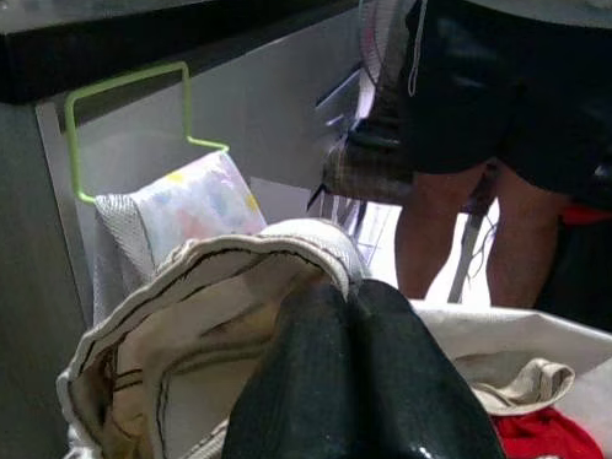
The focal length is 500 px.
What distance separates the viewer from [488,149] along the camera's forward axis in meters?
0.858

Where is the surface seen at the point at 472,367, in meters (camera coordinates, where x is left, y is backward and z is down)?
(-0.150, -0.445, 0.124)

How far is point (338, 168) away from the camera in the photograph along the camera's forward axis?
3.815 feet

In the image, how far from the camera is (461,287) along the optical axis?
3.932 ft

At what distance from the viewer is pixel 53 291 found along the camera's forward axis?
430 millimetres

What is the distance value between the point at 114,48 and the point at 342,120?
0.869m

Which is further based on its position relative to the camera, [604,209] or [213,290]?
[604,209]

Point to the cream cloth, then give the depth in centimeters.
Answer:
(203, 327), 12.3 centimeters

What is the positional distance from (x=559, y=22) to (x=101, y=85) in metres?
0.633

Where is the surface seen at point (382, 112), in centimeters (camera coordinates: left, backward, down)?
(-19.5, -127.8, -29.4)

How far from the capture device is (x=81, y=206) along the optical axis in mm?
405

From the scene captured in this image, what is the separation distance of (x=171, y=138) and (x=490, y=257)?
0.772 m

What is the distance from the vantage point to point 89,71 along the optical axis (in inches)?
15.35

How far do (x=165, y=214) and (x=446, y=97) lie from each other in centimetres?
57.0

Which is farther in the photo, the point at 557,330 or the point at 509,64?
the point at 509,64

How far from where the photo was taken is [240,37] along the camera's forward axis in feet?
2.056

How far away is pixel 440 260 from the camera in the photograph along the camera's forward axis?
3.515 ft

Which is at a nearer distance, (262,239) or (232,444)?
(232,444)
